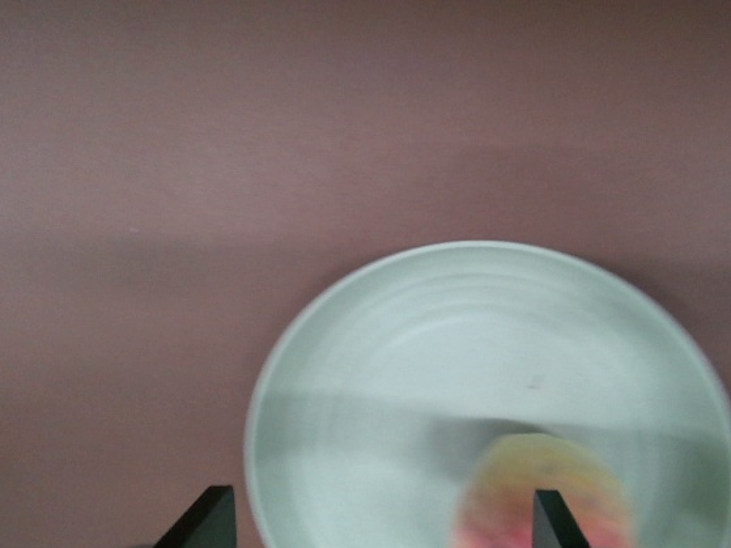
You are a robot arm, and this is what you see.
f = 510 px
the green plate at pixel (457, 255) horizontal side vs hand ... Right
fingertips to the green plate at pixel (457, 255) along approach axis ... 7 centimetres
